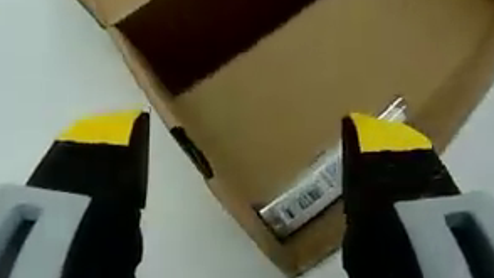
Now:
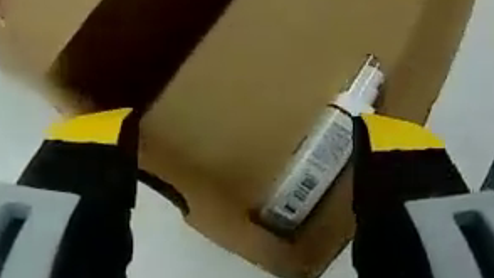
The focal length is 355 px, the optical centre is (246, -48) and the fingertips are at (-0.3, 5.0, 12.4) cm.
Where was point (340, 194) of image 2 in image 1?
[337, 203]
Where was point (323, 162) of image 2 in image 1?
[333, 179]
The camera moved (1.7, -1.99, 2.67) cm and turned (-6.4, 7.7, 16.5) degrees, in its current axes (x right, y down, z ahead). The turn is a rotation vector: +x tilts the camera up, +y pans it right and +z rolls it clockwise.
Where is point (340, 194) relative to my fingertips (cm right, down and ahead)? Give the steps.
In image 1: (337, 203)
Lens distortion: large, but it has little effect on this depth
Without the rotation = (337, 203) rotated by (6.4, -7.7, -16.5) degrees = (339, 115)
Parallax in y = 115 − 194 = -79 px
Pixels from centre = 115 − (-48) = 163 px
Depth = (focal length × move down − pixels from centre × move ahead) ÷ parallax = (355 × (-1.99) − 163 × 2.67) ÷ (-79) = (-706.45 − 435.21) ÷ (-79) = -1141.66 ÷ (-79) = 14.5 cm
Right of the camera ≈ 4.7 cm
Down from the camera ≈ 12.3 cm
From the fingertips = (right, down, depth) − fingertips = (4.7, 12.3, 14.5) − (-0.3, 5.0, 12.4) = (5.0, 7.3, 2.1) cm
Between the fingers? no
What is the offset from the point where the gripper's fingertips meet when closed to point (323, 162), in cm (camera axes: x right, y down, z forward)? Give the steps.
In image 1: (333, 179)
Lens distortion: large, but it has little effect on this depth
Without the rotation = (333, 179) rotated by (6.4, -7.7, -16.5) degrees = (331, 97)
Parallax in y = 97 − 162 = -65 px
Pixels from centre = 97 − (-48) = 145 px
Depth = (focal length × move down − pixels from centre × move ahead) ÷ parallax = (355 × (-1.99) − 145 × 2.67) ÷ (-65) = (-706.45 − 387.15) ÷ (-65) = -1093.6 ÷ (-65) = 16.8 cm
Right of the camera ≈ 4.2 cm
Down from the camera ≈ 11.6 cm
From the fingertips = (right, down, depth) − fingertips = (4.2, 11.6, 16.8) − (-0.3, 5.0, 12.4) = (4.5, 6.6, 4.4) cm
Between the fingers? no
